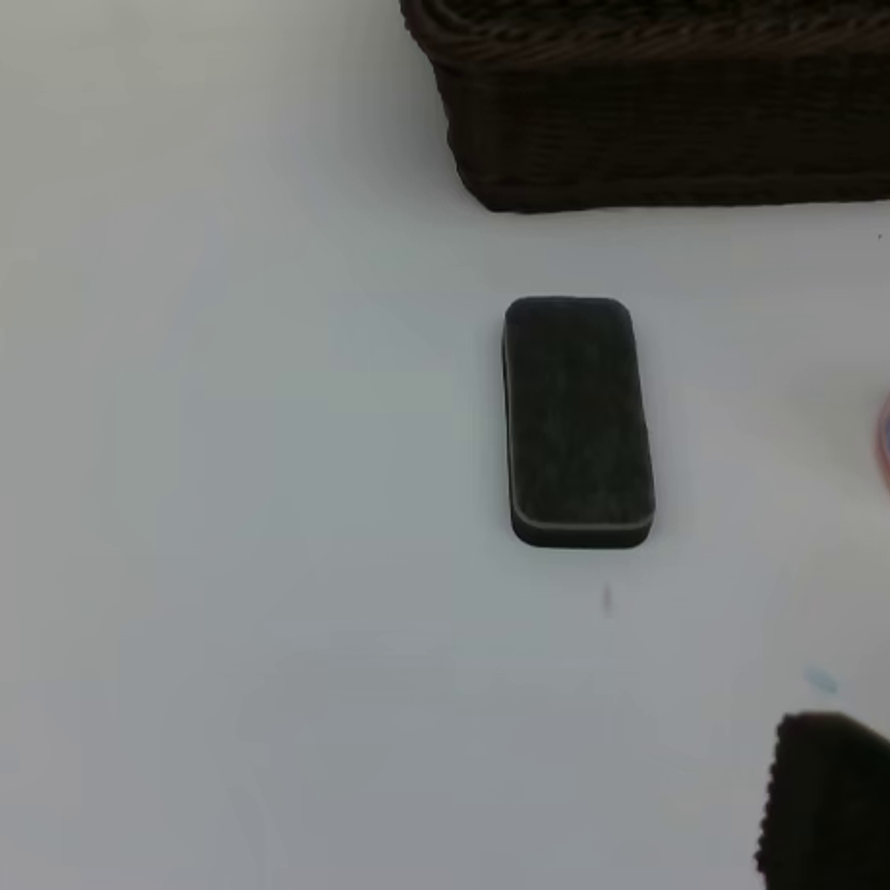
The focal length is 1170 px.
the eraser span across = 2.0 inches
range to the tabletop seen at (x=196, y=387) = 18.6 inches
